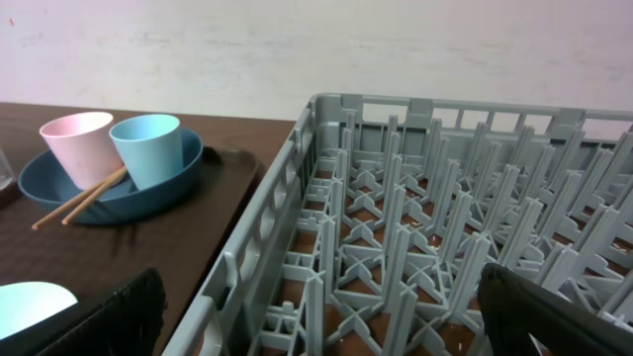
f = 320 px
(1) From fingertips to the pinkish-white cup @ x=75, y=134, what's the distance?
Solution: 37.6 cm
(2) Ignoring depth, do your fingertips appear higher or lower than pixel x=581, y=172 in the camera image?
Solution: lower
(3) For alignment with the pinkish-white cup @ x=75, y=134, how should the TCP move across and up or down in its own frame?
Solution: left 26.5 cm, then down 3.3 cm
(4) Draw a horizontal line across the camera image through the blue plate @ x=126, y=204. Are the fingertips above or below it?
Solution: below
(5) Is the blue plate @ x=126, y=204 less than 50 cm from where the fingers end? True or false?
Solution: true
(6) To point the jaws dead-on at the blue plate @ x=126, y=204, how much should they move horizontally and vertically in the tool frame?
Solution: left 19.9 cm, then down 9.5 cm
